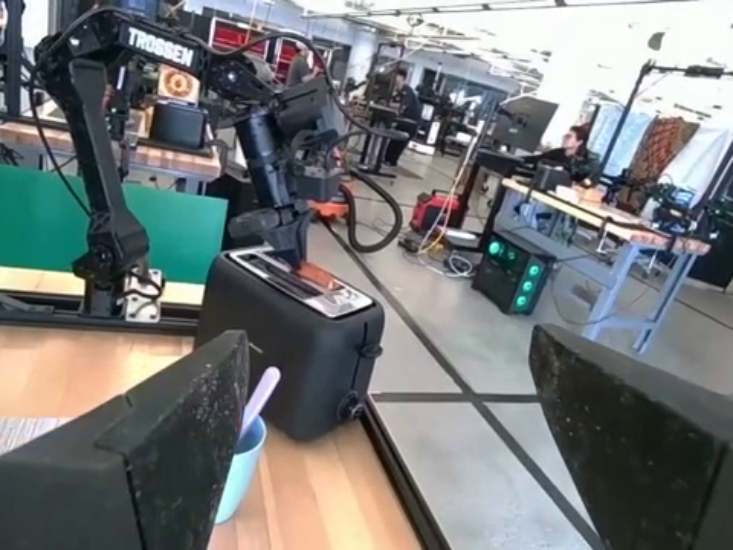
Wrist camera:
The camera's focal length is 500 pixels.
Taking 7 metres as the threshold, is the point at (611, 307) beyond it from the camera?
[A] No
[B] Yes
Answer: A
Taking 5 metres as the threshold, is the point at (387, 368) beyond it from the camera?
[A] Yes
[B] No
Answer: B
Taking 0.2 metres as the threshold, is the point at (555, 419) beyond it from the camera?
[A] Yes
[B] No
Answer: B
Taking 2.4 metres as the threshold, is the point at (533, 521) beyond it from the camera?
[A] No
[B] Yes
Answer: A
